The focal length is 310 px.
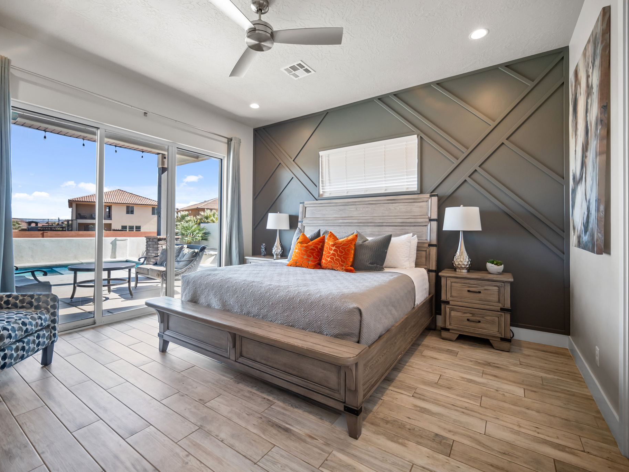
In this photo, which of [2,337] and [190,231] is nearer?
[2,337]

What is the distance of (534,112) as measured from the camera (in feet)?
10.5

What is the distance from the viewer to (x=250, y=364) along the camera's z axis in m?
2.16

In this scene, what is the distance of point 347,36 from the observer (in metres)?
2.88

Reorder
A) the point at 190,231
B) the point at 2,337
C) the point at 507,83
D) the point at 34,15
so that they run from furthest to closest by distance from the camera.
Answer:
the point at 190,231 > the point at 507,83 > the point at 34,15 > the point at 2,337

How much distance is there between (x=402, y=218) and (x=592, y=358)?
2120mm

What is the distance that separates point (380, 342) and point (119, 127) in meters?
3.74

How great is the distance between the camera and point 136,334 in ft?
10.6

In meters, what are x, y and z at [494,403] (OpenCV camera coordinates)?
(1.18, 1.10, 2.05)

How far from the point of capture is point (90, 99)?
3281 mm

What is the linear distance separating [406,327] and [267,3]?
2.86 metres

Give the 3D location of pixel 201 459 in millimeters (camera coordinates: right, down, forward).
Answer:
(-557, 1097, 1478)

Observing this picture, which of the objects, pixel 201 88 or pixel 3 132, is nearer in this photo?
pixel 3 132

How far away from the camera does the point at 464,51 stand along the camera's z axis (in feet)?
10.2

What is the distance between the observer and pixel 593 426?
1.81m

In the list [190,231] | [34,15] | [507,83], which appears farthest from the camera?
[190,231]

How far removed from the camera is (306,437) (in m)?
1.68

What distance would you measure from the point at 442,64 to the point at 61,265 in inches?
185

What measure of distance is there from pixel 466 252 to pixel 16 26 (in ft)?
16.1

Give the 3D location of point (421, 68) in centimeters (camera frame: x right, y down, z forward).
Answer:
(117, -186, 342)

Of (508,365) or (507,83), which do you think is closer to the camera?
(508,365)

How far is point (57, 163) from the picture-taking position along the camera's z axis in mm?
3218

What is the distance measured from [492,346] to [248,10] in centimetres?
377
